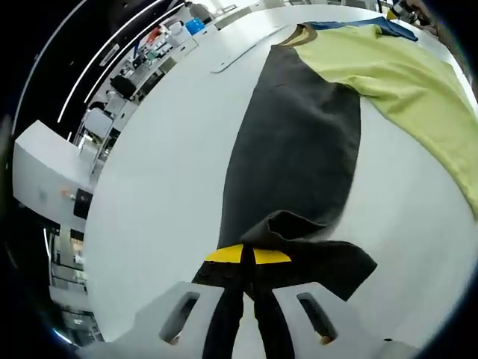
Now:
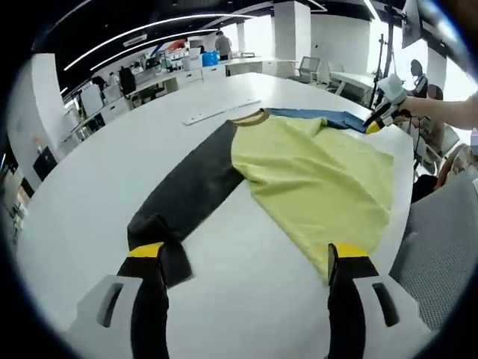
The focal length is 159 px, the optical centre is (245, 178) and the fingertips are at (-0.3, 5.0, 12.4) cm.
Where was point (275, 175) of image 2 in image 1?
[391, 85]
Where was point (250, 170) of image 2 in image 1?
[363, 82]
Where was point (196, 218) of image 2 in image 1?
[342, 177]
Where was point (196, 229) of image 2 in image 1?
[349, 194]
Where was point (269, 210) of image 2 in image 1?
[417, 133]
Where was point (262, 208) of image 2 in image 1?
[408, 132]
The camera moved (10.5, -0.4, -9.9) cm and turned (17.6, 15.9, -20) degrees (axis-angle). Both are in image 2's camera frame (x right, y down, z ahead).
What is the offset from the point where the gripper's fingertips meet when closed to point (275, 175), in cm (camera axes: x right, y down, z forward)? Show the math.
In image 1: (391, 85)
Lens distortion: too large to triangulate
Depth ≈ 26.5 cm
Right of the camera = (x - centre x) × depth / focal length = (275 - 245) × 26.5 / 159 = 5.0 cm
Down from the camera = (y - centre y) × depth / focal length = (175 - 178) × 26.5 / 159 = -0.5 cm
From the fingertips = (right, down, depth) - fingertips = (5.0, -0.5, 26.5) - (-0.3, 5.0, 12.4) = (5.3, -5.5, 14.1) cm
Would closing now pinch that exact spot? no
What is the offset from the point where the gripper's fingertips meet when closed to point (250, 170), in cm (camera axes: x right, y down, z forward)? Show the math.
In image 1: (363, 82)
Lens distortion: too large to triangulate
Depth ≈ 27.2 cm
Right of the camera = (x - centre x) × depth / focal length = (250 - 245) × 27.2 / 159 = 0.9 cm
Down from the camera = (y - centre y) × depth / focal length = (170 - 178) × 27.2 / 159 = -1.4 cm
From the fingertips = (right, down, depth) - fingertips = (0.9, -1.4, 27.2) - (-0.3, 5.0, 12.4) = (1.2, -6.4, 14.8) cm
Would closing now pinch that exact spot? no
